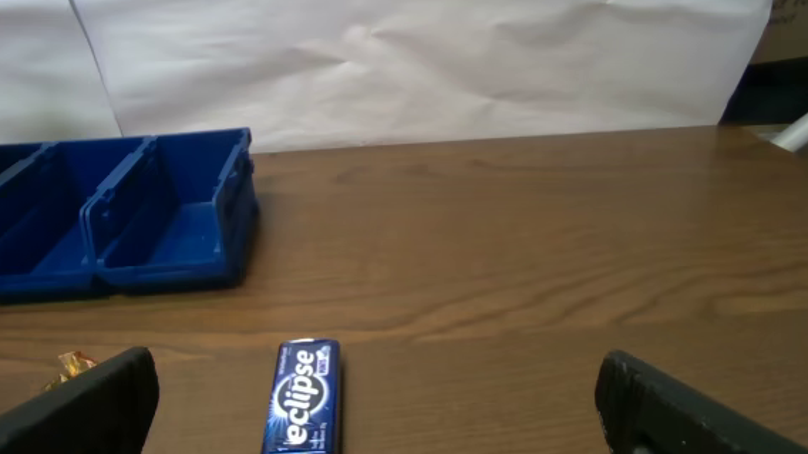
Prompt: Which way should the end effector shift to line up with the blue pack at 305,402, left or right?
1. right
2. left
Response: 2

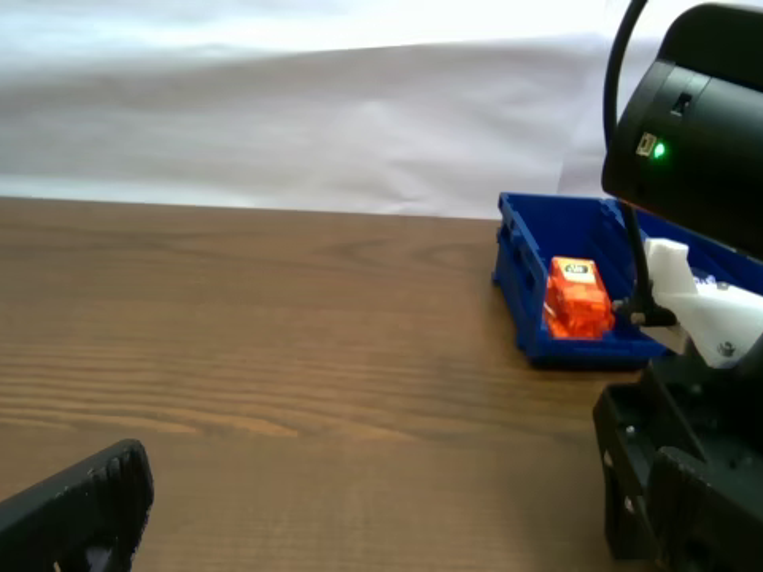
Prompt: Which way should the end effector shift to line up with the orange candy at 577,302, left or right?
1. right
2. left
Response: 1

